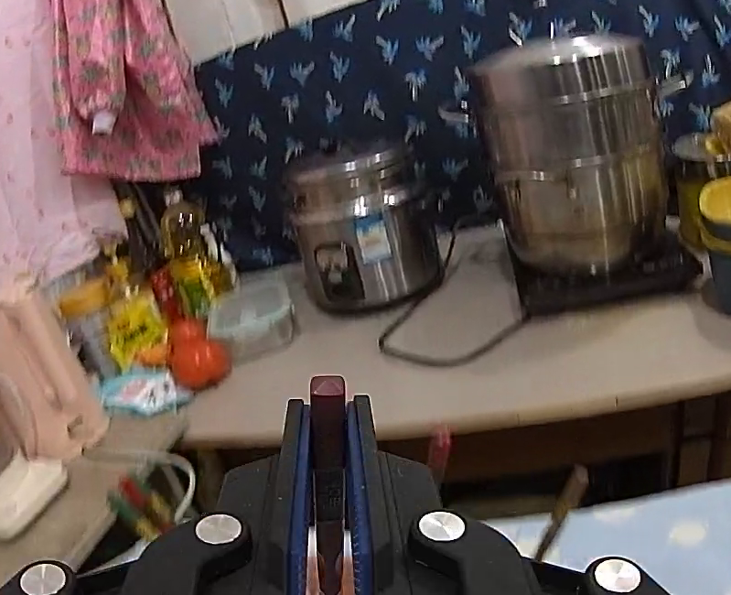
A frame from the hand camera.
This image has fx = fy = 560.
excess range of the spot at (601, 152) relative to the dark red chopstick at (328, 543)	57.4 centimeters
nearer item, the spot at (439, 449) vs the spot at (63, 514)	the spot at (439, 449)
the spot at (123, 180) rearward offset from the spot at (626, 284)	39.8 centimeters
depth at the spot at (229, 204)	129.5 centimeters
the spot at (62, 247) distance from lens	107.2 centimeters
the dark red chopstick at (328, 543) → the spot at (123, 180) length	119.8 centimeters
